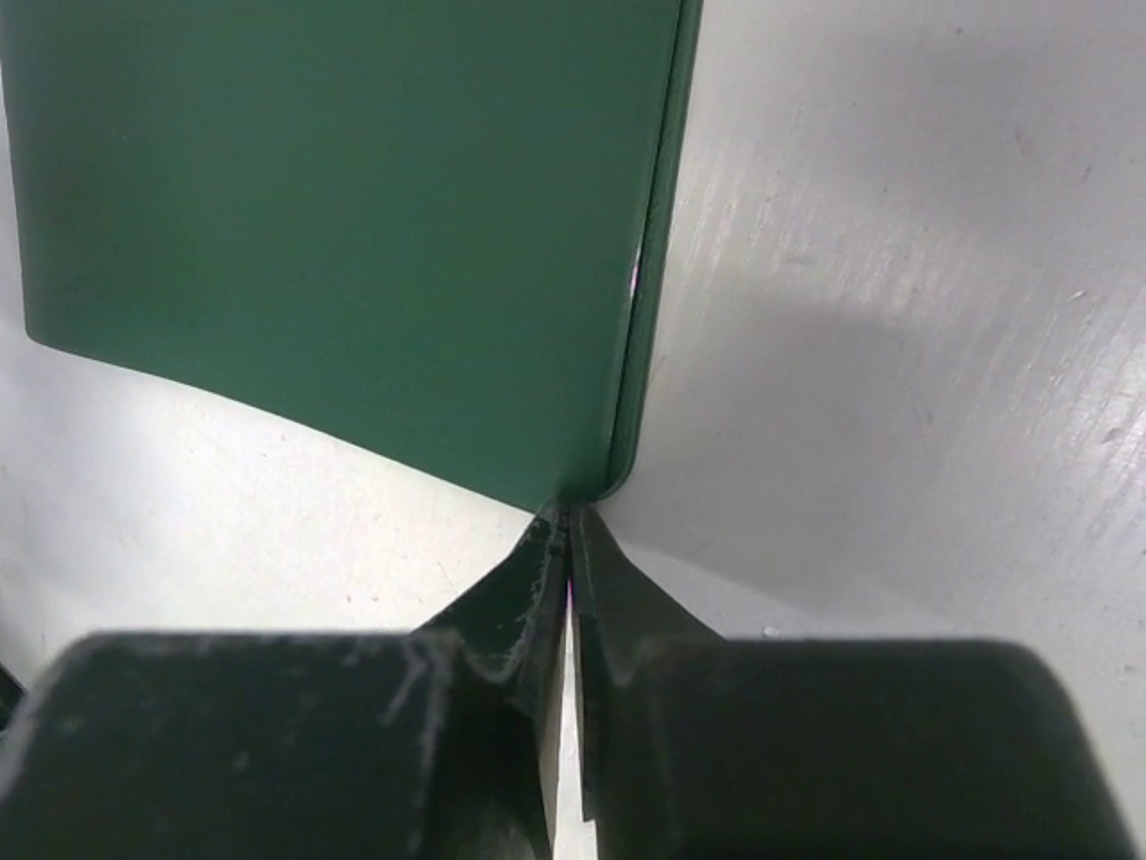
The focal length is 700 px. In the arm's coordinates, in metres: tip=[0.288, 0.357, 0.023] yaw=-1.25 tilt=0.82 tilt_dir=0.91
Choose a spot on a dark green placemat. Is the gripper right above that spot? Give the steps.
Dark green placemat: at (360, 219)
Where the gripper would land: (577, 513)
Error right in the picture: about -0.055 m
Error up in the picture: about 0.063 m
Picture right, in the arm's axes = (cos(yaw), sin(yaw)) = (cos(-1.25), sin(-1.25)) = (0.315, -0.949)
Picture up, in the arm's axes = (-sin(yaw), cos(yaw)) = (0.949, 0.315)
Move = error right * picture right + error up * picture up = -0.055 * (0.315, -0.949) + 0.063 * (0.949, 0.315) = (0.042, 0.072) m
Goal = tip + move = (0.288, 0.357) + (0.042, 0.072) = (0.330, 0.429) m
Length of the move = sqrt(0.042^2 + 0.072^2) = 0.083 m
Lined up (within 0.02 m)? 0.083 >= 0.02, so no
